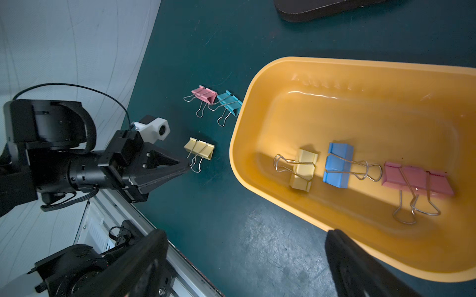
Query: If the photo were cut along a vertical line running between the blue clip at (x=230, y=102) and the inner pink clip at (x=417, y=175), which piece would hold the blue clip at (x=230, y=102), the left or right one?
Result: left
Query: To set a sponge in the opposite half of the image from the inner pink clip at (x=417, y=175), should the robot put it in the right or left half?
Result: left
